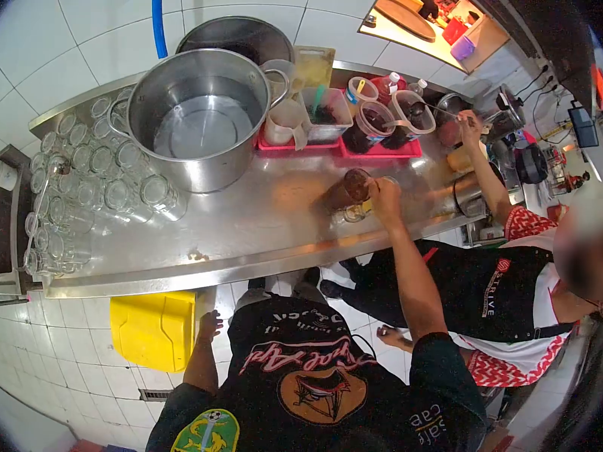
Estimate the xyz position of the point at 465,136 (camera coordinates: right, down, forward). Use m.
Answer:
(0.495, -0.260, 0.524)

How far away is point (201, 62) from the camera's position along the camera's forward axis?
1.446 ft

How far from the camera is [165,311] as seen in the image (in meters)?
0.74

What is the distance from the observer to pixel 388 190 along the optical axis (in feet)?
1.62

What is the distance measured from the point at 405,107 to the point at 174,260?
0.86m

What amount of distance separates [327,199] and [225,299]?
1004 mm

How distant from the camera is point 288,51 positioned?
46.9 cm

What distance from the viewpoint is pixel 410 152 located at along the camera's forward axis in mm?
813

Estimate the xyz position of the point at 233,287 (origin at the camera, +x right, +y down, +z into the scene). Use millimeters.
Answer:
(-414, 383, 1347)

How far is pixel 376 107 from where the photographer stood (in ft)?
2.13

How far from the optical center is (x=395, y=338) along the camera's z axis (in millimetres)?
757

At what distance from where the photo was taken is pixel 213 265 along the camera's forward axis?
30.55 inches

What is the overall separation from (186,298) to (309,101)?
85.0 centimetres

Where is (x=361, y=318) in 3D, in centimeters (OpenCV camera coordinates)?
(42.8, 65.1, 150.5)

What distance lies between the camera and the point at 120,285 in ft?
1.60

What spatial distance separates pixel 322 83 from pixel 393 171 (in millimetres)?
410
